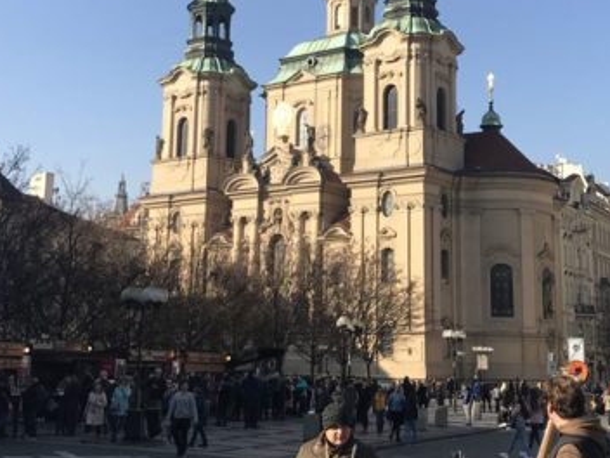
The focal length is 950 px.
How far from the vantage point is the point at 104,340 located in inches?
1753

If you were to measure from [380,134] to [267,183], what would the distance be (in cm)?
958

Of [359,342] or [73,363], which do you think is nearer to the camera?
[73,363]

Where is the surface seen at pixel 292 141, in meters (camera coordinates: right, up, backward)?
(-1.03, 6.92, -75.14)

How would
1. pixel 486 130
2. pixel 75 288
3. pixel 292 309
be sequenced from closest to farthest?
1. pixel 75 288
2. pixel 292 309
3. pixel 486 130

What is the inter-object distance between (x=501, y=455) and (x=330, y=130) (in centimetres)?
5264

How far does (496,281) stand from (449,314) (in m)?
4.07

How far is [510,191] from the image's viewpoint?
6529 centimetres

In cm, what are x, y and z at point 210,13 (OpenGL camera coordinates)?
(-759, 1737, -7599)

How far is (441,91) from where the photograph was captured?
6740cm

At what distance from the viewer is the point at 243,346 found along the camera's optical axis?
5102cm

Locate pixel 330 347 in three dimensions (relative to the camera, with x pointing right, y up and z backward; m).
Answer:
(1.32, -6.31, -50.90)

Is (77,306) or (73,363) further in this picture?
(77,306)

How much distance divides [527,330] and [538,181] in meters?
10.3

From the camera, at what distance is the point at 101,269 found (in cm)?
4201

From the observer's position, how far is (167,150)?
7630 cm

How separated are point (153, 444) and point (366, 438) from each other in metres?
7.80

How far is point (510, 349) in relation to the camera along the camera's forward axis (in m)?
63.0

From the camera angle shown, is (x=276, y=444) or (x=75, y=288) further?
(x=75, y=288)

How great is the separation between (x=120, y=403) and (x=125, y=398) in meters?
0.23

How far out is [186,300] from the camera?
156ft

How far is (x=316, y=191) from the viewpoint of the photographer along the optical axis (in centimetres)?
6713

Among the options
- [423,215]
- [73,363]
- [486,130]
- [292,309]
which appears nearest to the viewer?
[73,363]
